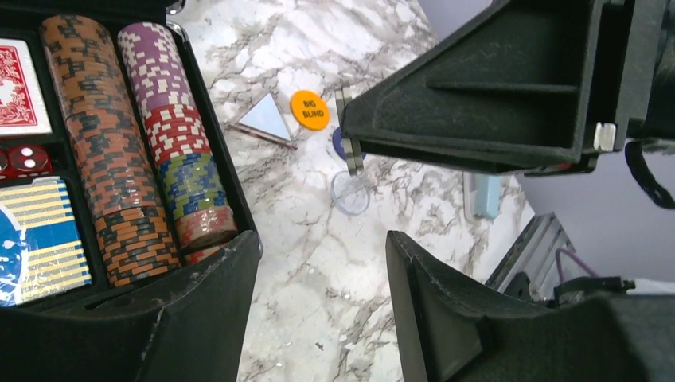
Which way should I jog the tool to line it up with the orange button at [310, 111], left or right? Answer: left
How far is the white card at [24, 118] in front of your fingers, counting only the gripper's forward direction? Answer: roughly 8.7 cm
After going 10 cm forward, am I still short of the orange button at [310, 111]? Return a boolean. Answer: true
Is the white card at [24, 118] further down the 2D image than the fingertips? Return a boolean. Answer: false
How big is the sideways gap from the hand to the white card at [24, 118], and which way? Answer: left by 18.2 cm
